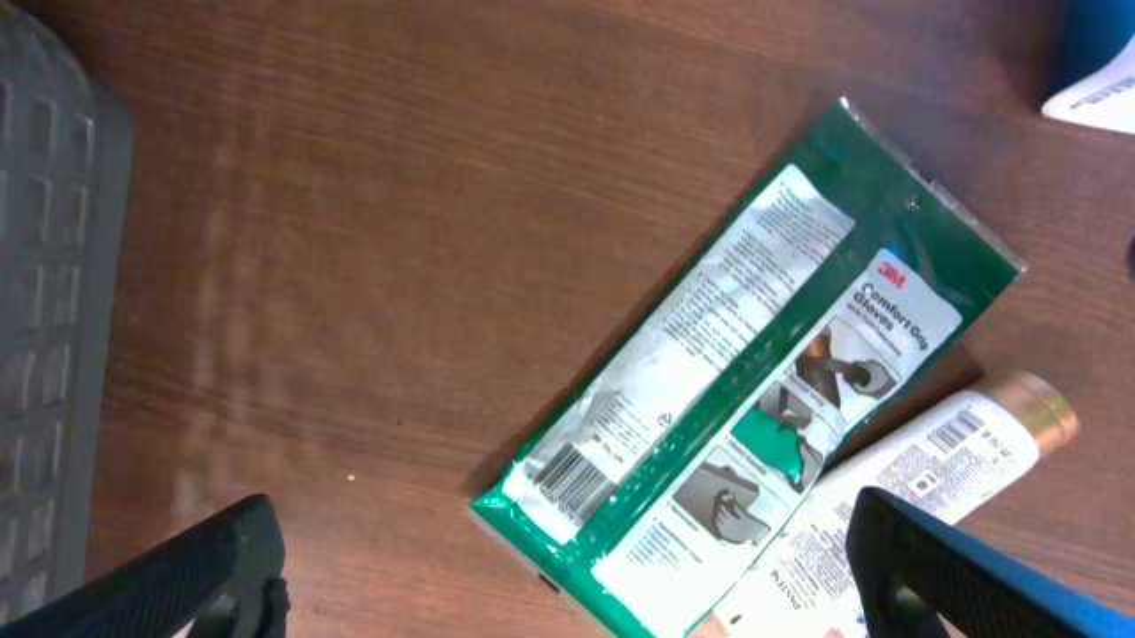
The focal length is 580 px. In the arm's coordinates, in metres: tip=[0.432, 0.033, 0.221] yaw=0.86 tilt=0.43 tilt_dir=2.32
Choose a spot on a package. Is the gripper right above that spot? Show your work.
Package: pixel (967, 449)
Going straight down, the gripper lands at: (546, 365)
Error right in the picture ≈ 0.222 m
Error up in the picture ≈ -0.040 m
Picture right, in the arm's axes = (cos(yaw), sin(yaw)) = (cos(0.86), sin(0.86)) = (0.652, 0.758)
Picture up, in the arm's axes = (-sin(yaw), cos(yaw)) = (-0.758, 0.652)
Move = error right × picture right + error up × picture up = 0.222 × (0.652, 0.758) + (-0.040) × (-0.758, 0.652) = (0.175, 0.142) m
Goal = tip + move = (0.432, 0.033) + (0.175, 0.142) = (0.607, 0.175) m
Length of the move = √(0.175² + 0.142²) = 0.225 m
Lined up (within 0.02 m)? 0.225 ≥ 0.02, so no
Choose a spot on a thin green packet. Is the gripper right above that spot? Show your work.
Thin green packet: pixel (848, 272)
Going straight down, the gripper lands at: (546, 365)
Error right in the picture ≈ 0.166 m
Error up in the picture ≈ 0.054 m
Picture right, in the arm's axes = (cos(yaw), sin(yaw)) = (cos(0.86), sin(0.86)) = (0.652, 0.758)
Picture up, in the arm's axes = (-sin(yaw), cos(yaw)) = (-0.758, 0.652)
Move = error right × picture right + error up × picture up = 0.166 × (0.652, 0.758) + 0.054 × (-0.758, 0.652) = (0.067, 0.161) m
Goal = tip + move = (0.432, 0.033) + (0.067, 0.161) = (0.499, 0.194) m
Length of the move = √(0.067² + 0.161²) = 0.174 m
Lined up (within 0.02 m)? 0.174 ≥ 0.02, so no
